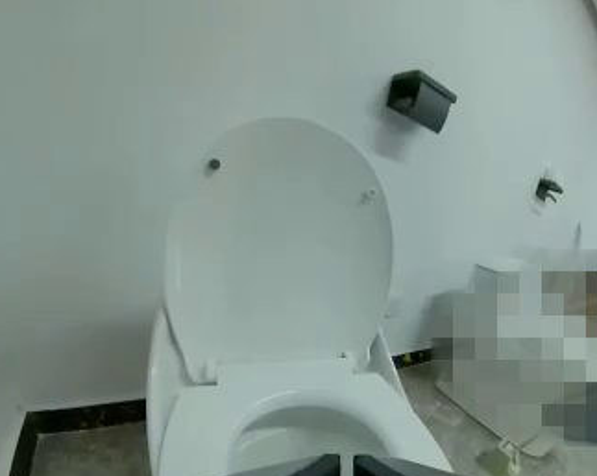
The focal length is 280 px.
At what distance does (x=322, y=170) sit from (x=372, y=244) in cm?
14.9

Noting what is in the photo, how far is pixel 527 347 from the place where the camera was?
0.712 m

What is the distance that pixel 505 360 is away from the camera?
781mm

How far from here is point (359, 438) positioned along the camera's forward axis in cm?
38.6

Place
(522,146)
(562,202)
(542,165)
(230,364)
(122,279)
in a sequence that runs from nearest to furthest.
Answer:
(230,364)
(122,279)
(522,146)
(542,165)
(562,202)

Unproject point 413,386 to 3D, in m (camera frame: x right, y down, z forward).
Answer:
(0.502, 0.641, 1.035)

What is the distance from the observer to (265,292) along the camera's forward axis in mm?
438

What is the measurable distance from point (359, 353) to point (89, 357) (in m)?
0.708

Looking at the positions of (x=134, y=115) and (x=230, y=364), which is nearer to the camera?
(x=230, y=364)

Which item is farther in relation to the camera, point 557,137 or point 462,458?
point 557,137

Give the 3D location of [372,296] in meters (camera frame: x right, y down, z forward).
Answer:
(0.130, 0.100, 0.476)

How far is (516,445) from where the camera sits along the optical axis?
57.9 cm

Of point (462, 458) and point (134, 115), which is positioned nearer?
point (134, 115)

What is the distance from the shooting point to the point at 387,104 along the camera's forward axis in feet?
2.615

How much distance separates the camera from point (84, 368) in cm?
62.7

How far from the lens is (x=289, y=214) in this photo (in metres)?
0.449

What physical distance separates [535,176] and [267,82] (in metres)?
1.388

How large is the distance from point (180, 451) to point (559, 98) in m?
2.030

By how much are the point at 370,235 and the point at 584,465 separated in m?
1.395

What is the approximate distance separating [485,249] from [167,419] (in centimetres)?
139.7

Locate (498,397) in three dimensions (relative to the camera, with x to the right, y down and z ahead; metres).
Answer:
(0.777, 0.585, 0.787)

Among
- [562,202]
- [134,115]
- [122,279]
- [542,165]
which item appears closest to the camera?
[134,115]

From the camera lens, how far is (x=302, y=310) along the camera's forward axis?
455 mm
